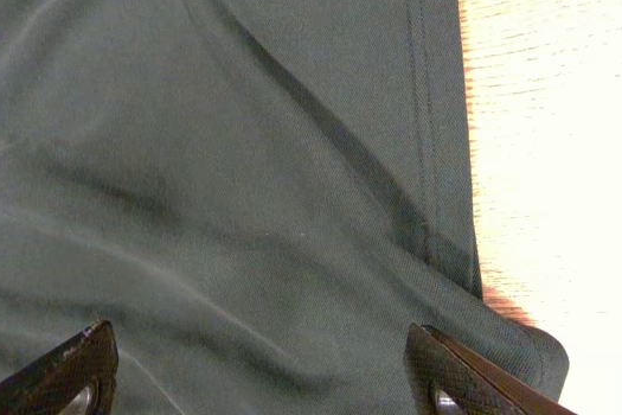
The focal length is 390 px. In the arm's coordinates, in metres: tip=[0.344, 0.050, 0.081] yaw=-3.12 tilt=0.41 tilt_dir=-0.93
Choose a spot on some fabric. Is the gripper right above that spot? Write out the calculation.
Fabric: at (183, 170)
Going straight down, the gripper lands at: (318, 255)
Error right in the image ≈ -0.070 m
Error up in the image ≈ 0.041 m
Image right, in the arm's axes = (cos(yaw), sin(yaw)) = (cos(-3.12), sin(-3.12)) = (-1.000, -0.022)
Image up, in the arm's axes = (-sin(yaw), cos(yaw)) = (0.022, -1.000)
Move = error right × image right + error up × image up = -0.070 × (-1.000, -0.022) + 0.041 × (0.022, -1.000) = (0.071, -0.039) m
Target = tip + move = (0.344, 0.050) + (0.071, -0.039) = (0.415, 0.011) m
Distance to move = √(0.071² + (-0.039)²) = 0.081 m
Lined up (within 0.02 m)? 0.081 ≥ 0.02, so no
